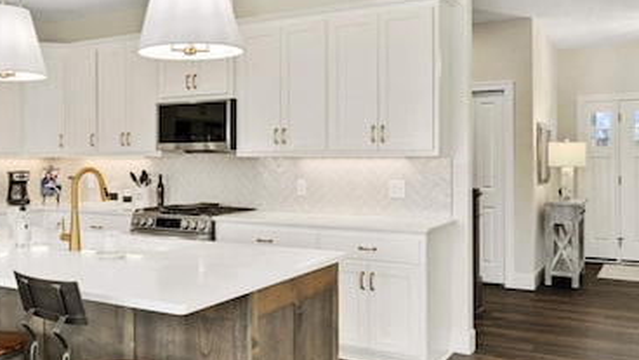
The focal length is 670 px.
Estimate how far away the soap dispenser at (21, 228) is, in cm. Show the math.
Edge pixels: (22, 205), (22, 247)
True span ~ 20.3 cm
Span in pixels = 247 - 205 = 42 px
Distance from the camera = focal length * true span / span in pixels = 670 * 20.3 / 42 = 323.8 cm
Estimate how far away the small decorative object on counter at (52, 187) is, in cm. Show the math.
Edge pixels: (51, 164), (50, 202)
True span ~ 36.3 cm
Span in pixels = sqrt((51 - 50)**2 + (202 - 164)**2) = 38 px
Distance from the camera = focal length * true span / span in pixels = 670 * 36.3 / 38 = 640.0 cm
